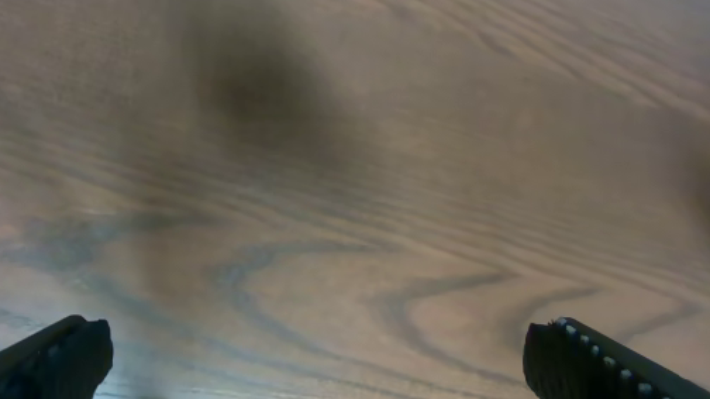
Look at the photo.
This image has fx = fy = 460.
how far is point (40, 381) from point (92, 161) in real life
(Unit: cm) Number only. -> 20.8
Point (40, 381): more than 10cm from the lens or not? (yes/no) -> No
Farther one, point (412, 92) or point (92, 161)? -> point (412, 92)
